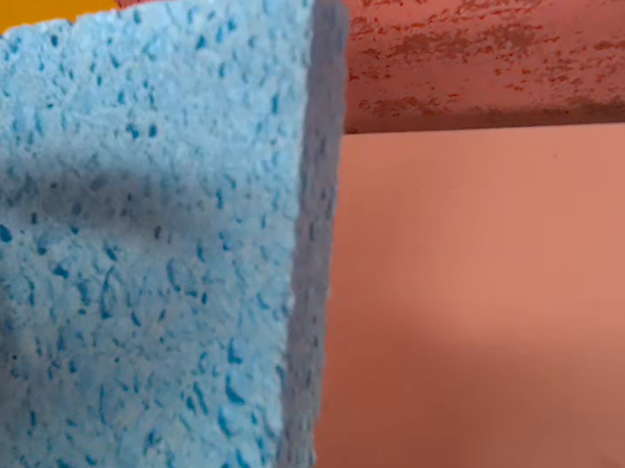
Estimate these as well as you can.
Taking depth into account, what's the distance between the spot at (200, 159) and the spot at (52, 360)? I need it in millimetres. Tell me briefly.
45 millimeters or so.

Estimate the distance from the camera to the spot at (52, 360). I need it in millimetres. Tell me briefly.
That's 102 millimeters.

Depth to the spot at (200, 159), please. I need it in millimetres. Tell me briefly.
Maybe 93 millimeters.

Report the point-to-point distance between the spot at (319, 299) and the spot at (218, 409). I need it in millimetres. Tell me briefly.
Looks like 23 millimeters.

